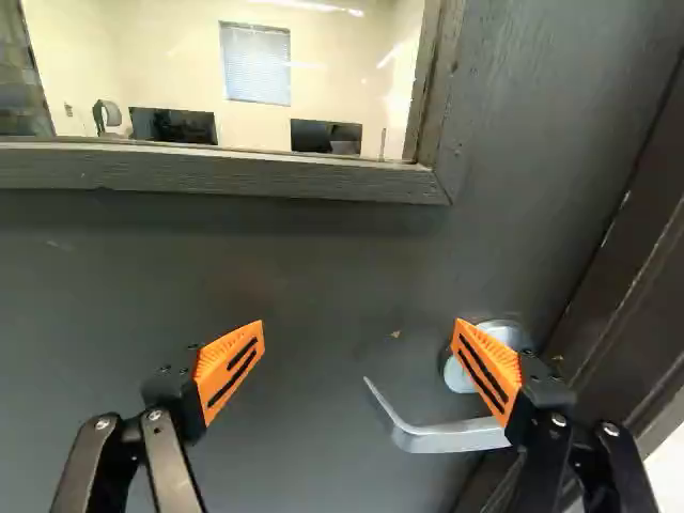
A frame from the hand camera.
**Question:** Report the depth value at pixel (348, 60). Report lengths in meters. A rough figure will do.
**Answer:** 0.14 meters

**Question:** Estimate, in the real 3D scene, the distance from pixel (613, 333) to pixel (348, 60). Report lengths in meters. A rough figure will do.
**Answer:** 0.26 meters

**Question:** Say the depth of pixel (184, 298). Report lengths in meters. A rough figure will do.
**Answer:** 0.18 meters

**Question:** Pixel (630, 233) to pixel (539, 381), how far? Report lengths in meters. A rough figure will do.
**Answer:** 0.15 meters

